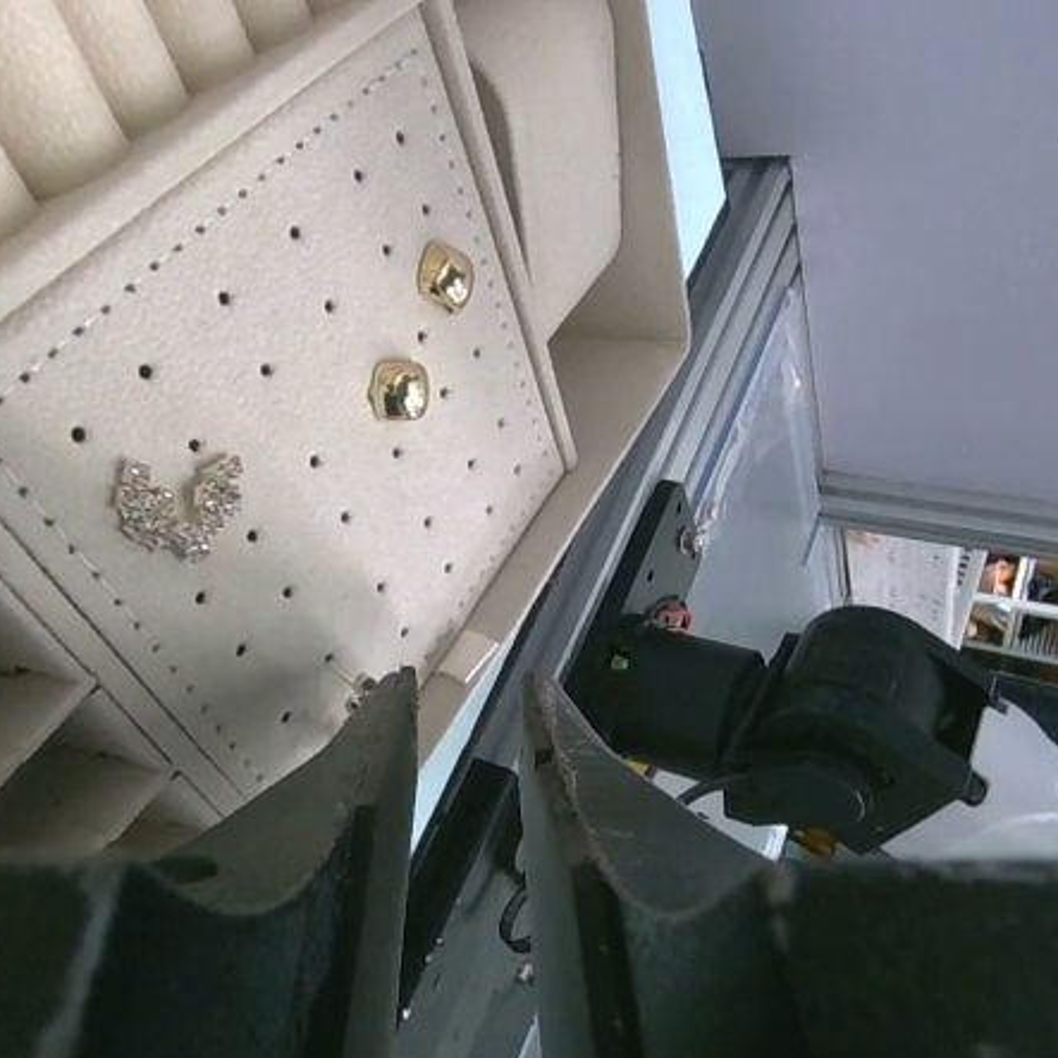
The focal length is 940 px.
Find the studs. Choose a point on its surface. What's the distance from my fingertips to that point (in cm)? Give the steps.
Where the fingertips would meet: pixel (462, 691), depth ≈ 14.9 cm
Studs: pixel (395, 388), depth ≈ 15.2 cm
Forward = object depth - fingertip depth = 15.2 - 14.9 = 0.3 cm
Right of the fingertips ≈ -1.1 cm
Down from the fingertips ≈ -4.9 cm
Total distance = sqrt(forward^2 + right^2 + down^2) = sqrt(0.3^2 + (-1.1)^2 + (-4.9)^2) = 5.0 cm
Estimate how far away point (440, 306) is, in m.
0.16
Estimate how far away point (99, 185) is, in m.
0.11
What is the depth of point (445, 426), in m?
0.17
